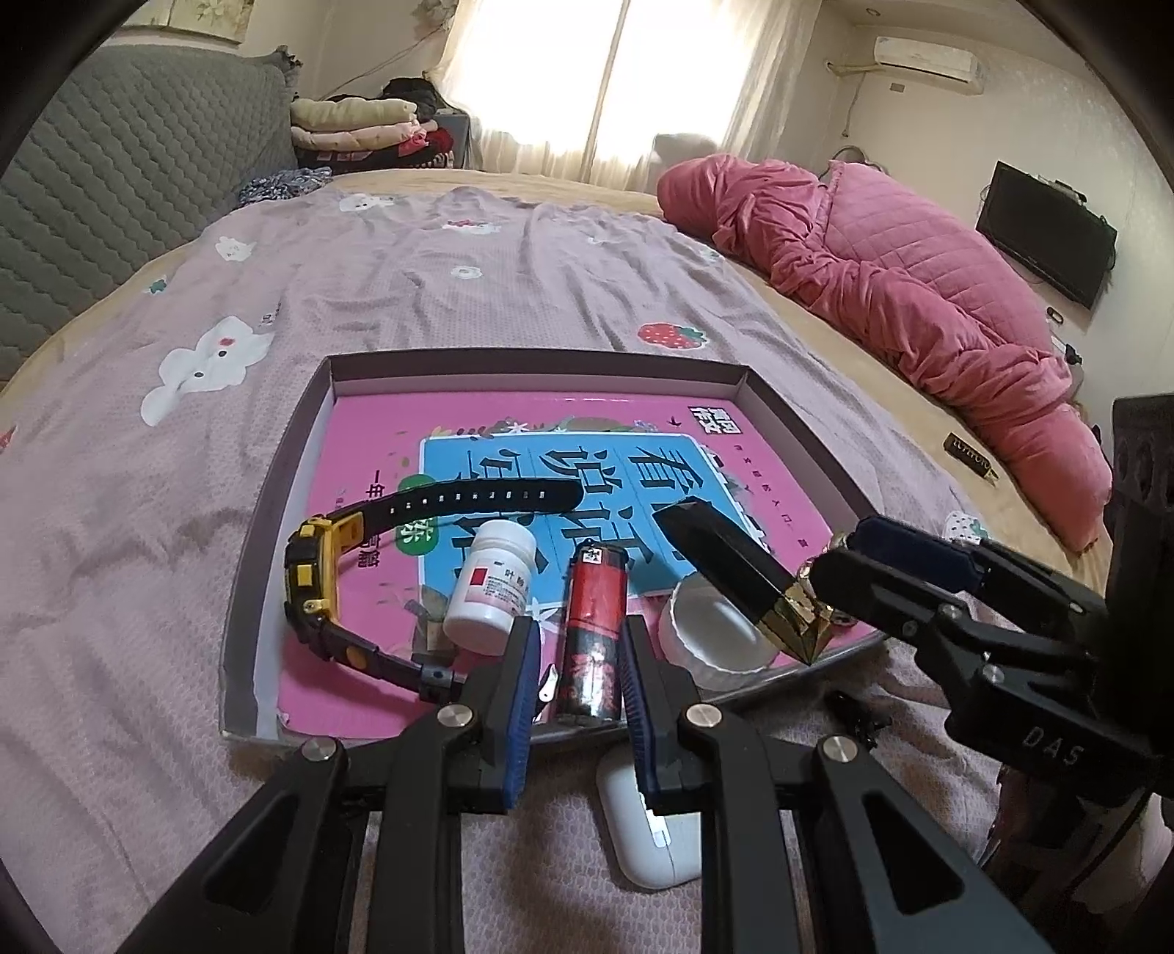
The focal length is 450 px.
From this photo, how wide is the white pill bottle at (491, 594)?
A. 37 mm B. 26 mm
B.
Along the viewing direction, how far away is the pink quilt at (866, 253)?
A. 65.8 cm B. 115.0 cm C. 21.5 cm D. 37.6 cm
A.
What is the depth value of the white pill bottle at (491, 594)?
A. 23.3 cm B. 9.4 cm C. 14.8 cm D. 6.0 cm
C.
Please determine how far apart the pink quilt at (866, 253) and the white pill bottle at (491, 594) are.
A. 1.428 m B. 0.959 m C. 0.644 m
B.
